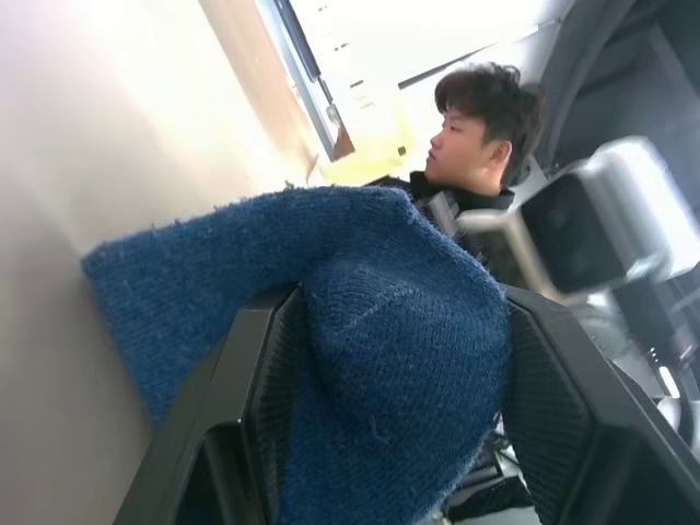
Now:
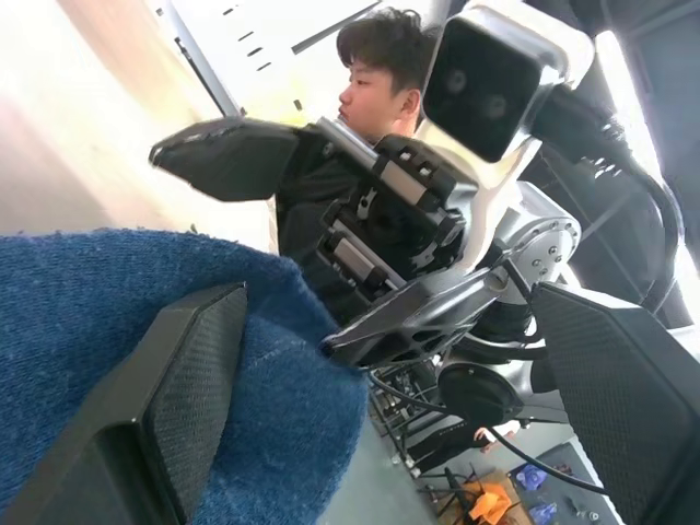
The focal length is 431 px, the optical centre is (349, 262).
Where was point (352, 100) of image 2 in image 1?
[443, 144]
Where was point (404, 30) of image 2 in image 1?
[503, 84]
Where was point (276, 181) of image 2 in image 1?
hidden
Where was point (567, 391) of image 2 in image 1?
on the gripper
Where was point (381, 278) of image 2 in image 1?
hidden
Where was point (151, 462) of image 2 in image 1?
on the gripper
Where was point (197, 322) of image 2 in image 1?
on the gripper
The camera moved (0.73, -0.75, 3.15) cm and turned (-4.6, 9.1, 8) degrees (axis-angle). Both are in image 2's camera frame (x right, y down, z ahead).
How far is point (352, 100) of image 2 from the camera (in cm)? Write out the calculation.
Same point in image 1: (443, 144)
Lens distortion: small
Without the rotation = (443, 144) rotated by (4.6, -9.1, -8) degrees = (355, 101)
Parallax in x = 355 - 352 = 3 px, too small to triangulate
Depth by eye ≈ 88.4 cm
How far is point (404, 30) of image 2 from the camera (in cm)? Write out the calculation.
Same point in image 1: (503, 84)
Lens distortion: small
Without the rotation = (503, 84) rotated by (4.6, -9.1, -8) degrees = (406, 35)
Parallax in y = 35 - 30 = 5 px, too small to triangulate
Depth by eye ≈ 84.3 cm
